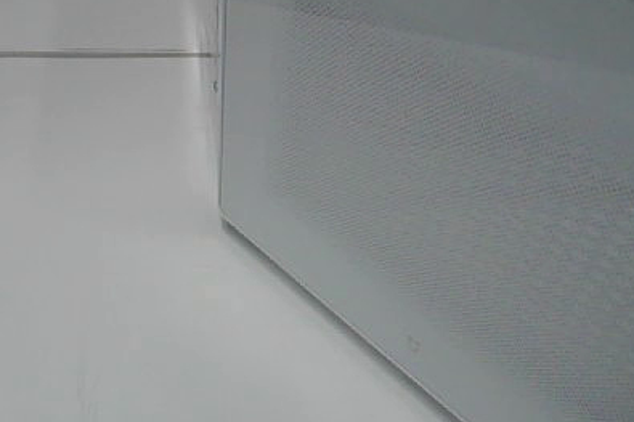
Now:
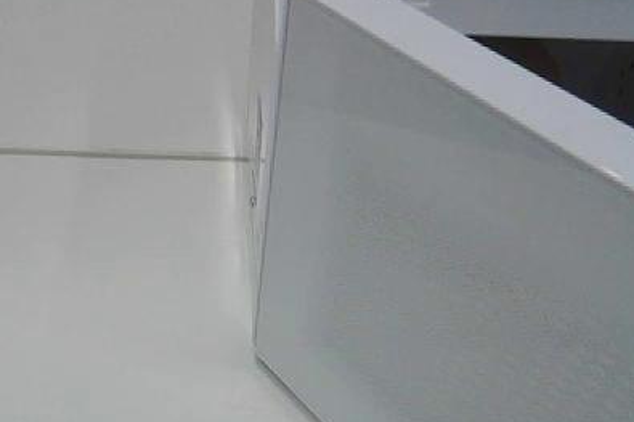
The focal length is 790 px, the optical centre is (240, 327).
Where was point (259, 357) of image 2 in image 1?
[224, 219]
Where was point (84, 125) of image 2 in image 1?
[49, 29]
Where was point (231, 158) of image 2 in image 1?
[196, 54]
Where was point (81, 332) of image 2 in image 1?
[53, 210]
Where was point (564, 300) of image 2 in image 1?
[487, 83]
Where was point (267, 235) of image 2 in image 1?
[224, 89]
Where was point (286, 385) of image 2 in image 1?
[252, 248]
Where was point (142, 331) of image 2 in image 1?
[112, 206]
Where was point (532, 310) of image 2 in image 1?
[460, 101]
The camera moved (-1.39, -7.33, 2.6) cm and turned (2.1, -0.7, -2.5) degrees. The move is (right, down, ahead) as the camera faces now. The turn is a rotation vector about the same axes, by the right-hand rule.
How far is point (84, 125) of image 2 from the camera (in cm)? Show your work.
Match in image 1: (49, 29)
Lens distortion: small
Corrected for the turn = (49, 29) rotated by (-2.1, 0.7, 2.5) degrees = (74, 55)
Parallax in y = 55 - 125 = -70 px
Pixels from centre = 55 - 327 = -272 px
Depth = (focal length * move down - pixels from centre * move ahead) / parallax = (790 * (-7.33) - (-272) * 2.6) / (-70) = (-5790.7 - (-707.2)) / (-70) = -5083.5 / (-70) = 72.6 cm
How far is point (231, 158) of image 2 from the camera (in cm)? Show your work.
Match in image 1: (196, 54)
Lens distortion: small
Corrected for the turn = (196, 54) rotated by (-2.1, 0.7, 2.5) degrees = (217, 85)
Parallax in y = 85 - 158 = -73 px
Pixels from centre = 85 - 327 = -242 px
Depth = (focal length * move down - pixels from centre * move ahead) / parallax = (790 * (-7.33) - (-242) * 2.6) / (-73) = (-5790.7 - (-629.2)) / (-73) = -5161.5 / (-73) = 70.7 cm
